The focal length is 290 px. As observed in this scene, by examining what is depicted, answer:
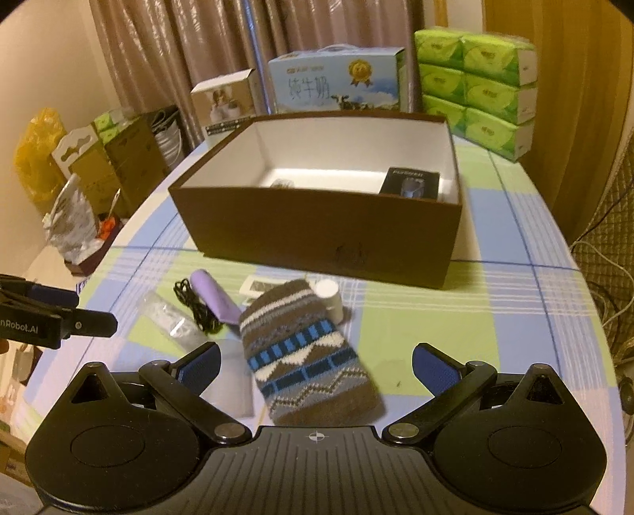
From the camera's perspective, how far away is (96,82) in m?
1.179

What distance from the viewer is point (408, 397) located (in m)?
0.244

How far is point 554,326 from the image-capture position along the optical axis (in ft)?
0.828

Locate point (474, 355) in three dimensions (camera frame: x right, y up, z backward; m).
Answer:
(0.158, -0.082, -0.257)

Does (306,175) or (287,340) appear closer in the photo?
(287,340)

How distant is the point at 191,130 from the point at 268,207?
4.978 ft

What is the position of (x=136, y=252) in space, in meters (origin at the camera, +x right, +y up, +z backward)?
(-0.320, 0.037, -0.456)

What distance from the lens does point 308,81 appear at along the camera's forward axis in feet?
1.700

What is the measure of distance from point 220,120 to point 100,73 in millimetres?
1598

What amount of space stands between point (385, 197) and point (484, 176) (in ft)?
1.096

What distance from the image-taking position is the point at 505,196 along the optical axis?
41.1 cm

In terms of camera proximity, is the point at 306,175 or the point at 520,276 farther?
the point at 306,175

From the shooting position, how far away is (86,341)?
0.332 meters

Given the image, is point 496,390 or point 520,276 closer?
point 496,390

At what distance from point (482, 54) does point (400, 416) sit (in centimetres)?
60.2

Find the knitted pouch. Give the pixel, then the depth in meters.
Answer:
(309, 352), 0.242 meters

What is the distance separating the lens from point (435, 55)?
1.541 ft

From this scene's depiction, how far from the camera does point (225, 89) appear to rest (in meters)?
0.512
